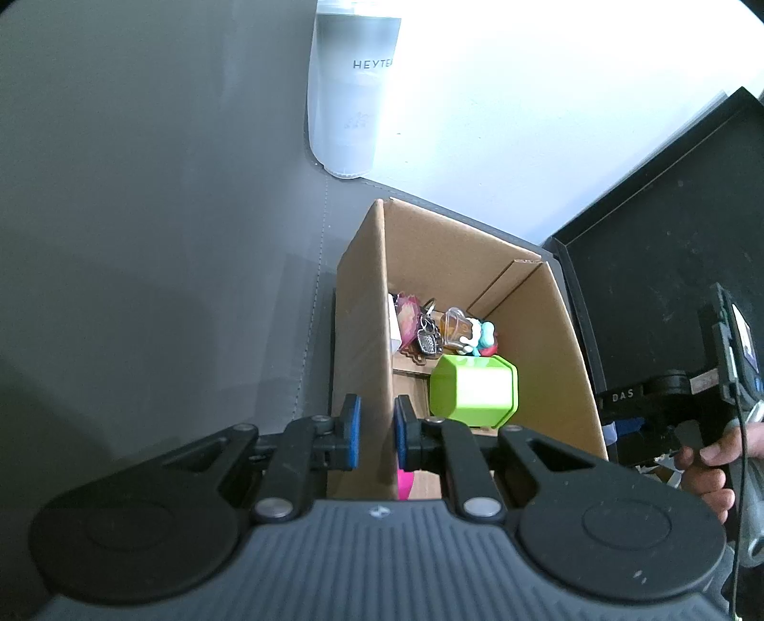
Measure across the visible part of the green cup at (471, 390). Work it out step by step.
Real size: about 5.7 cm
Edges: (429, 389), (518, 393)
Apparent size = sqrt((518 - 429)^2 + (393 - 389)^2) = 89 px
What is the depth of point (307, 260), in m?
0.23
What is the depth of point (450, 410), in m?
0.20
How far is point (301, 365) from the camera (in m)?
0.20
